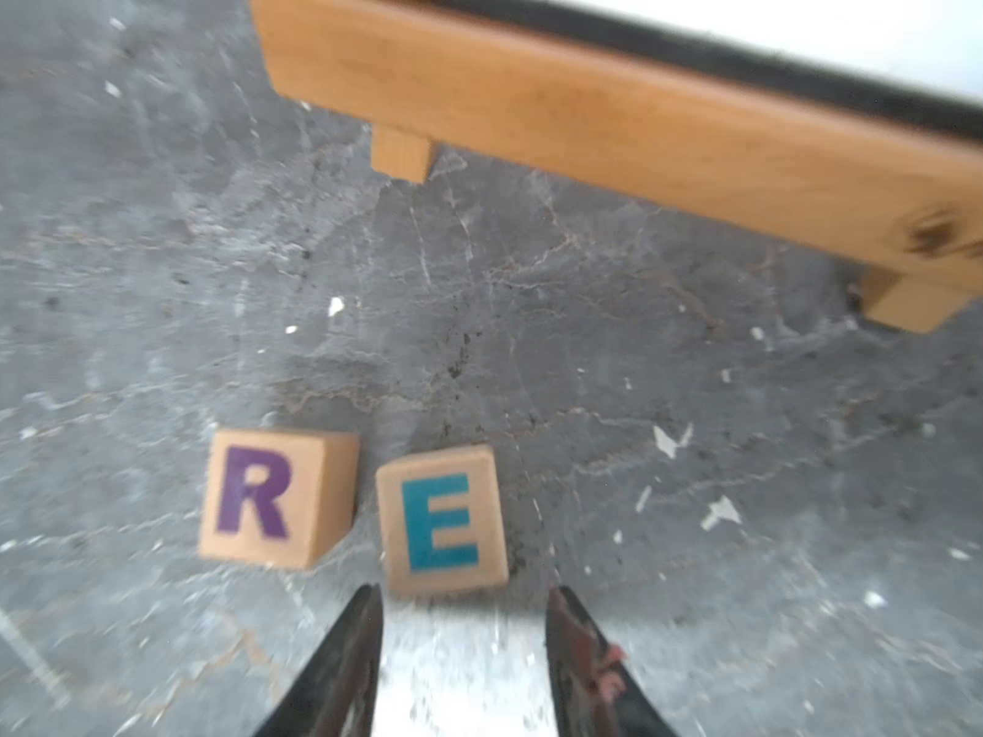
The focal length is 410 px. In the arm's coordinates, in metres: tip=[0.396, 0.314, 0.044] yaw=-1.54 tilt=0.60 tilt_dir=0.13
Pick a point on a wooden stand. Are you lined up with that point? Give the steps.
Wooden stand: at (602, 115)
Going straight down, the gripper lands at: (473, 602)
Gap right in the picture ≈ 0.026 m
Gap up in the picture ≈ 0.092 m
Picture right, in the arm's axes = (cos(yaw), sin(yaw)) = (cos(-1.54), sin(-1.54)) = (0.031, -1.000)
Picture up, in the arm's axes = (-sin(yaw), cos(yaw)) = (1.000, 0.031)
Move = gap right × picture right + gap up × picture up = 0.026 × (0.031, -1.000) + 0.092 × (1.000, 0.031) = (0.093, -0.023) m
Goal = tip + move = (0.396, 0.314) + (0.093, -0.023) = (0.489, 0.291) m
Distance to move = √(0.093² + (-0.023)²) = 0.096 m
Lined up (within 0.02 m)? 0.096 ≥ 0.02, so no
